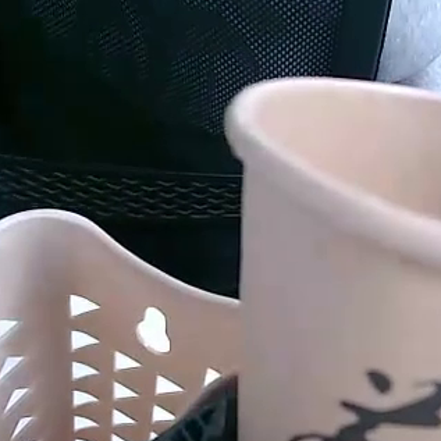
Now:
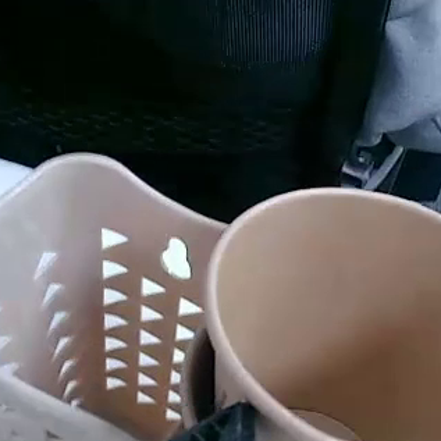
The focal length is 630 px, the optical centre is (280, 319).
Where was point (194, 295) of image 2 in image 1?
[172, 373]
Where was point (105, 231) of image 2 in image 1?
[74, 298]
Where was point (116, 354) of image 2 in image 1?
[85, 435]
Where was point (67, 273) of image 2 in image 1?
[29, 344]
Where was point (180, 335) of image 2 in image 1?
[157, 417]
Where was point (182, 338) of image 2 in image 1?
[160, 420]
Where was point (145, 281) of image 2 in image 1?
[118, 355]
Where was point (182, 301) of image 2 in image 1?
[160, 379]
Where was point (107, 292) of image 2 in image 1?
[76, 366]
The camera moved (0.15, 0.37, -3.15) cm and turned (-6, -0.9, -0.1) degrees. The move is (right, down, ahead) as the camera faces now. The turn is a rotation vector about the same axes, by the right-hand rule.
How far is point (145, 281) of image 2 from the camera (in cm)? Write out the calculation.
In image 1: (118, 355)
Lens distortion: small
Corrected for the turn = (118, 355) rotated by (6, 0.9, 0.1) degrees = (129, 289)
Shift in x = 129 - 145 = -16 px
Pixels from centre = 129 - 280 = -151 px
Depth = (focal length * move right - pixels from centre * move ahead) / shift = (630 * 0.15 - (-151) * (-3.15)) / (-16) = (94.5 - 475.65) / (-16) = -381.15 / (-16) = 23.8 cm
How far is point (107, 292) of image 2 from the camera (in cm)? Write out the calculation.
In image 1: (76, 366)
Lens distortion: small
Corrected for the turn = (76, 366) rotated by (6, 0.9, 0.1) degrees = (87, 300)
Shift in x = 87 - 107 = -20 px
Pixels from centre = 87 - 280 = -193 px
Depth = (focal length * move right - pixels from centre * move ahead) / shift = (630 * 0.15 - (-193) * (-3.15)) / (-20) = (94.5 - 607.95) / (-20) = -513.45 / (-20) = 25.7 cm
